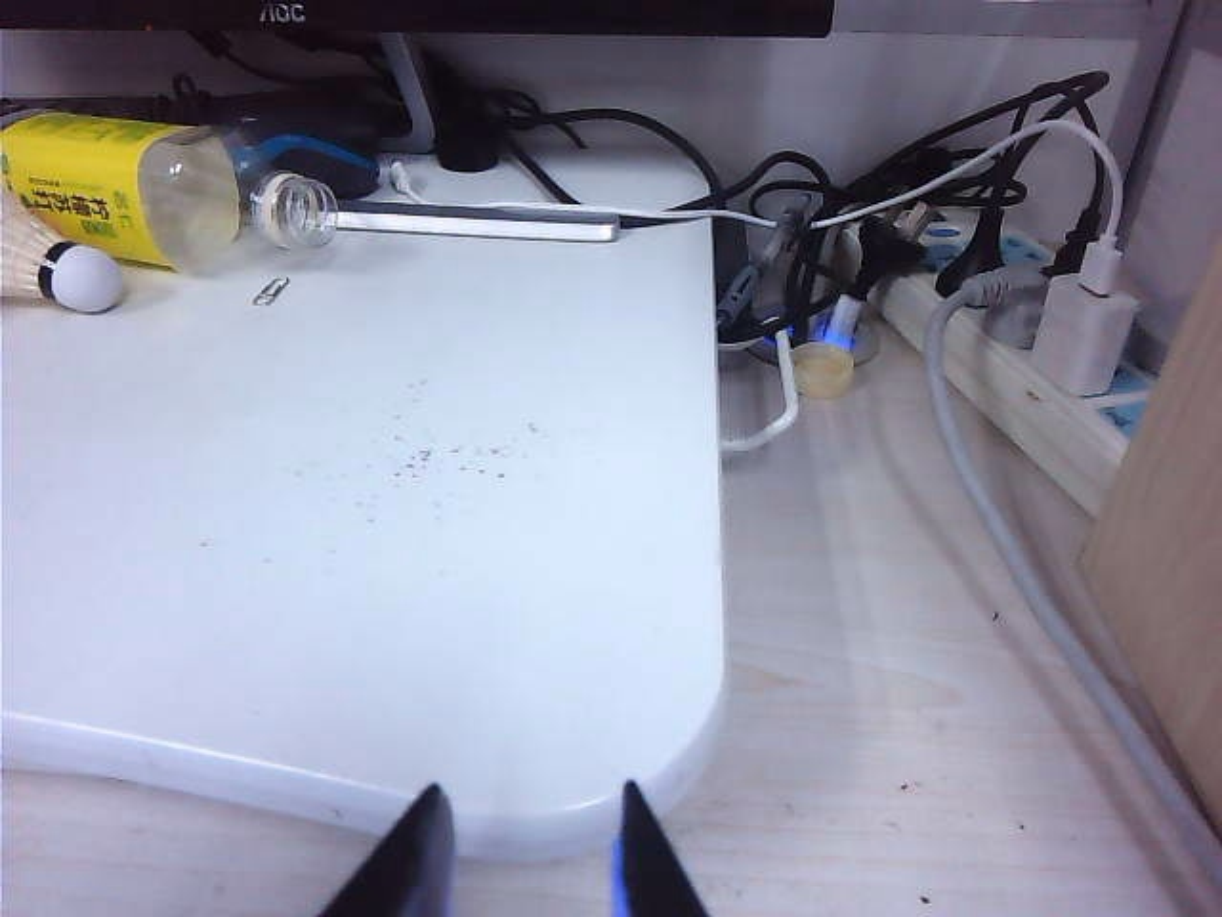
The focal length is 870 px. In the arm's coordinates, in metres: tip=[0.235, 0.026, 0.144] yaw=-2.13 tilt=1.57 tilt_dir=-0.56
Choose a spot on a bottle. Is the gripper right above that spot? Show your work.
Bottle: at (149, 191)
Going straight down, the gripper lands: below the picture
Error right in the picture: about -0.199 m
Error up in the picture: about 0.310 m
Picture right, in the arm's axes = (cos(yaw), sin(yaw)) = (cos(-2.13), sin(-2.13)) = (-0.531, -0.848)
Picture up, in the arm's axes = (-sin(yaw), cos(yaw)) = (0.848, -0.531)
Move = error right * picture right + error up * picture up = -0.199 * (-0.531, -0.848) + 0.310 * (0.848, -0.531) = (0.369, 0.004) m
Target = tip + move = (0.235, 0.026) + (0.369, 0.004) = (0.604, 0.030) m
Distance to move = sqrt(0.369^2 + 0.004^2) = 0.369 m
Lined up (within 0.02 m)? 0.369 >= 0.02, so no
